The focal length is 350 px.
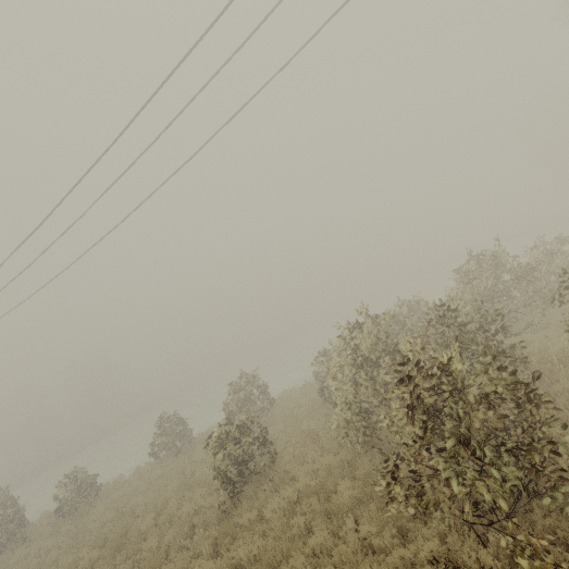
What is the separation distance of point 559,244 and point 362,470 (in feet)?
44.1

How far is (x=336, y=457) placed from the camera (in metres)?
10.3

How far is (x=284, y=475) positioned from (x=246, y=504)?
1.76 m

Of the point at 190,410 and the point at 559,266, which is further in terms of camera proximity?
the point at 190,410

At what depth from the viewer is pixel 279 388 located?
28013 millimetres

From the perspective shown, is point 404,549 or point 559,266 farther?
point 559,266

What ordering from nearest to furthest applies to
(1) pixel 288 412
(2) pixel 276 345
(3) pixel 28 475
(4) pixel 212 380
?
(1) pixel 288 412, (3) pixel 28 475, (4) pixel 212 380, (2) pixel 276 345

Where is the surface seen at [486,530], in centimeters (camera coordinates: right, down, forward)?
(324, 393, 595)

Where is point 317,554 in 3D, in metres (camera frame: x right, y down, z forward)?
(0.63, 5.33, 7.31)

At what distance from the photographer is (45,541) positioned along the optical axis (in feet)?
51.0

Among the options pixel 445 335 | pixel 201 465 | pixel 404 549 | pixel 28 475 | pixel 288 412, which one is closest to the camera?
pixel 404 549

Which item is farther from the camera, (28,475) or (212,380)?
(212,380)

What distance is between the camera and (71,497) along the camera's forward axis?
18017 millimetres

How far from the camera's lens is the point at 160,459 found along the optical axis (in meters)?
20.5

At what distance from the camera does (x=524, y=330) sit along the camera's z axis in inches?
538

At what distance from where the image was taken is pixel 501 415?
5254 millimetres

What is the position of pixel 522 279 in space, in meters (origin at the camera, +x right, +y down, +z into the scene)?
(9.04, -0.24, 13.48)
